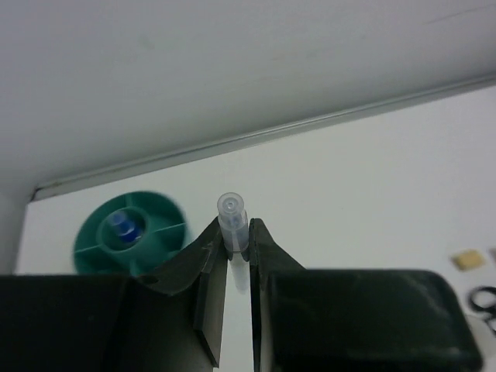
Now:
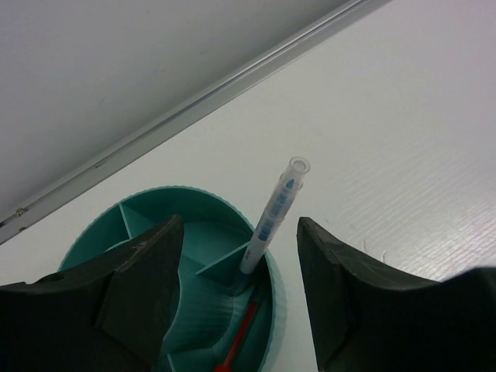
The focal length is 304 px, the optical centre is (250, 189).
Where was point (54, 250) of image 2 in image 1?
[73, 212]
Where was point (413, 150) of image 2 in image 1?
[288, 216]
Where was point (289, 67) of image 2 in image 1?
[245, 151]
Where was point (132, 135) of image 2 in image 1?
[142, 160]
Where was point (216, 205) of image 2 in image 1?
[172, 208]
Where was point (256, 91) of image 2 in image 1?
[222, 159]
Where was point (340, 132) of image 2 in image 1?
[256, 196]
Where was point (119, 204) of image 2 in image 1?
[126, 194]
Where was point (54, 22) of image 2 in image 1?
[125, 95]
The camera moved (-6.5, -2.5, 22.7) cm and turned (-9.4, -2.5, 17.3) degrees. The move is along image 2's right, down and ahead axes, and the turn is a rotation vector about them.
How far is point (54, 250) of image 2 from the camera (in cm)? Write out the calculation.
In image 1: (73, 212)
Lens distortion: small
Without the rotation = (73, 212) rotated by (9.4, 2.5, -17.3) degrees = (99, 211)
Shift in x = 99 - 54 = 45 px
Pixels from centre = 99 - 250 = -151 px
Depth = (focal length * move right - pixels from centre * move ahead) / shift = (304 * (-6.5) - (-151) * 22.7) / 45 = (-1976 - (-3427.7)) / 45 = 1451.7 / 45 = 32.3 cm
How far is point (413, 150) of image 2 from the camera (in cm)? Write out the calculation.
In image 1: (288, 216)
Lens distortion: small
Without the rotation = (288, 216) rotated by (9.4, 2.5, -17.3) degrees = (300, 152)
Shift in x = 300 - 413 = -113 px
Pixels from centre = 300 - 250 = 50 px
Depth = (focal length * move right - pixels from centre * move ahead) / shift = (304 * (-6.5) - 50 * 22.7) / (-113) = (-1976 - 1135) / (-113) = -3111 / (-113) = 27.5 cm
